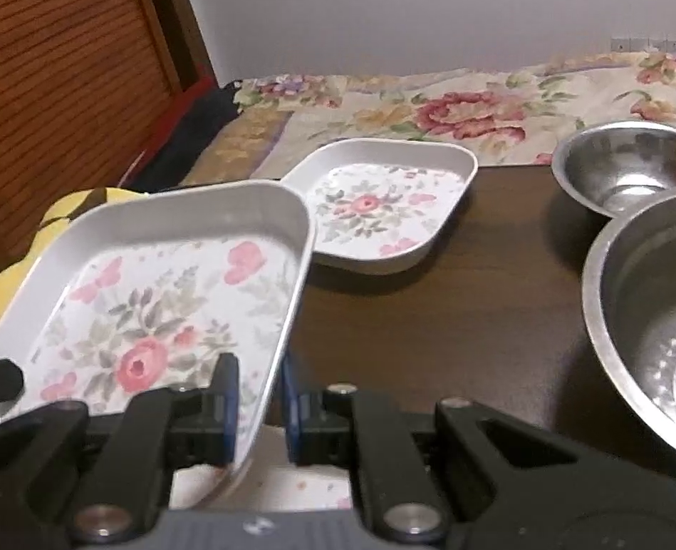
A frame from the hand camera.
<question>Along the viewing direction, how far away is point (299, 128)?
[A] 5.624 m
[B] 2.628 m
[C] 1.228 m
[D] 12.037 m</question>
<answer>C</answer>
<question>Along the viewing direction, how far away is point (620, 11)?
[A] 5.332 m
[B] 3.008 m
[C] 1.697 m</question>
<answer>C</answer>
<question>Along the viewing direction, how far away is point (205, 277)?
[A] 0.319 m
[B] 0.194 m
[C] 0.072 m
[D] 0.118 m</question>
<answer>B</answer>
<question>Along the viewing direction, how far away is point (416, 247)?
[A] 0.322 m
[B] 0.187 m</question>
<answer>A</answer>
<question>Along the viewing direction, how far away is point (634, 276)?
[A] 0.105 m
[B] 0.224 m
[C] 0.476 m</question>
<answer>B</answer>
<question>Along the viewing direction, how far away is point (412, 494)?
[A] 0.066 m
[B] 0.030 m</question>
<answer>A</answer>
